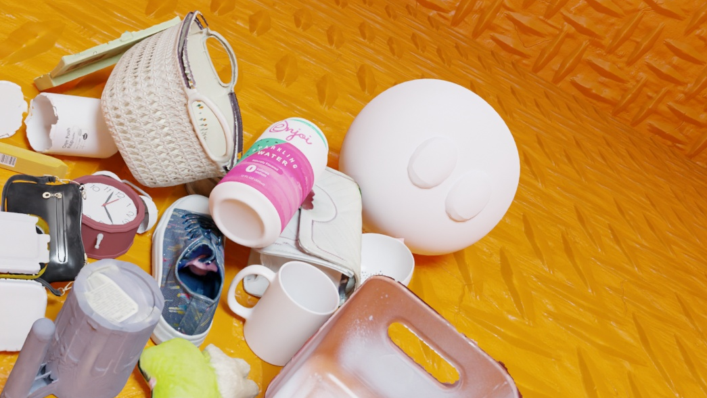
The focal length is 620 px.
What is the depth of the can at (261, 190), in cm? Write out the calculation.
Edge pixels: (312, 122), (227, 237)
Physical span ≈ 16.7 cm
Span in pixels = sqrt((312 - 227)^2 + (237 - 122)^2) = 143 px
Depth = focal length * physical span / span in pixels = 620 * 16.7 / 143 = 72.4 cm
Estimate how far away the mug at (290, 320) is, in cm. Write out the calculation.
Edge pixels: (322, 271), (249, 348)
Physical span ≈ 11.7 cm
Span in pixels = sqrt((322 - 249)^2 + (348 - 271)^2) = 106 px
Depth = focal length * physical span / span in pixels = 620 * 11.7 / 106 = 68.4 cm
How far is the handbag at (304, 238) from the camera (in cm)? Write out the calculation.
Edge pixels: (339, 170), (339, 304)
Physical span ≈ 17.1 cm
Span in pixels = 304 - 170 = 134 px
Depth = focal length * physical span / span in pixels = 620 * 17.1 / 134 = 79.1 cm
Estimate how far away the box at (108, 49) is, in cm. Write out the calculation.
Edge pixels: (33, 81), (180, 22)
Physical span ≈ 22.2 cm
Span in pixels = sqrt((180 - 33)^2 + (81 - 22)^2) = 158 px
Depth = focal length * physical span / span in pixels = 620 * 22.2 / 158 = 87.1 cm
